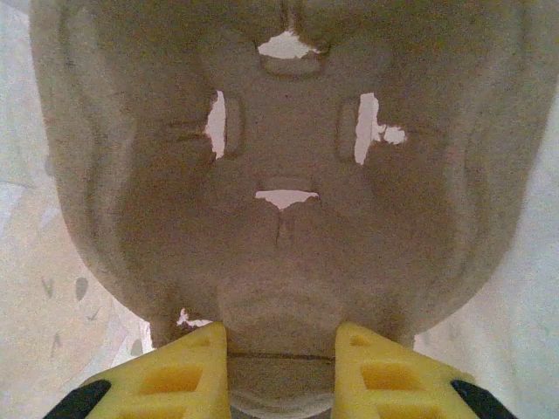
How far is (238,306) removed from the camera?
0.270 ft

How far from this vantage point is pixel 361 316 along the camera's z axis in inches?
3.32

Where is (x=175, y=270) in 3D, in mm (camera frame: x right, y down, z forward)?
(-27, 15, 89)

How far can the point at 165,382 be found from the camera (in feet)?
0.23

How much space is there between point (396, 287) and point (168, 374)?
2.23 inches

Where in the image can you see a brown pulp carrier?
(279,148)

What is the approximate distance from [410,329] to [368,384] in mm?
23

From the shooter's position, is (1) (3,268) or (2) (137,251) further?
(1) (3,268)

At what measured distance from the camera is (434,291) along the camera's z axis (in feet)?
0.28

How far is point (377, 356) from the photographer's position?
0.07m

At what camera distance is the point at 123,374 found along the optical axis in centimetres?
6.6

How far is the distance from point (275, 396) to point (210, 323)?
0.02 m

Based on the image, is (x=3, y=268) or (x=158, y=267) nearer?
(x=158, y=267)

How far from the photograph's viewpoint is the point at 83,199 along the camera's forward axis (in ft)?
0.25

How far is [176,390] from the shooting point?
0.07 metres

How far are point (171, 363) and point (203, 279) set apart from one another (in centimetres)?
2.2

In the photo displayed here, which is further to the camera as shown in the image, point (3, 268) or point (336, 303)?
point (3, 268)

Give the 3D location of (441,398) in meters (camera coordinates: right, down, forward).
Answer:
(0.028, 0.032, 0.058)
